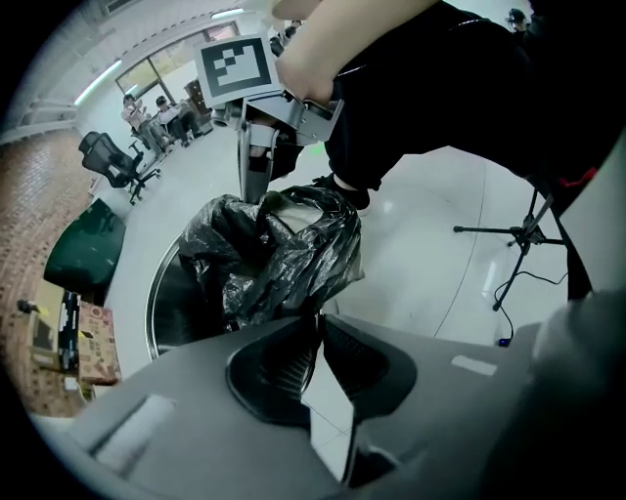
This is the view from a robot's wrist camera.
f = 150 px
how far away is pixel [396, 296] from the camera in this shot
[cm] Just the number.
35.7

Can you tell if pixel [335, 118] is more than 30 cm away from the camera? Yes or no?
no

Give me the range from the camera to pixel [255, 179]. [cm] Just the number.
14.8

